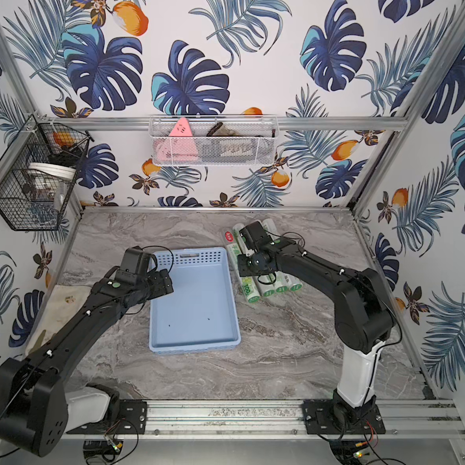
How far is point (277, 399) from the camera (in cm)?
79.5
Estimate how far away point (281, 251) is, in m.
0.68
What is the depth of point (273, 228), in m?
1.13
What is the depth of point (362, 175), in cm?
117.4
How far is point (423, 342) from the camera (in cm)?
90.6
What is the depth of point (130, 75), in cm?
86.2
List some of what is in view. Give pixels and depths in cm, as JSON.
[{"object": "brown item in basket", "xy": [218, 130], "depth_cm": 92.2}, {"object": "white bowl in basket", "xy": [66, 172], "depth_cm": 82.6}, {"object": "pink triangular item", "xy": [183, 147], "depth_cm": 88.8}, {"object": "aluminium front rail", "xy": [168, 418], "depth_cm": 77.1}]
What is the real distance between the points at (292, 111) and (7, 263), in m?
0.98
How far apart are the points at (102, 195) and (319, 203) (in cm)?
93.9
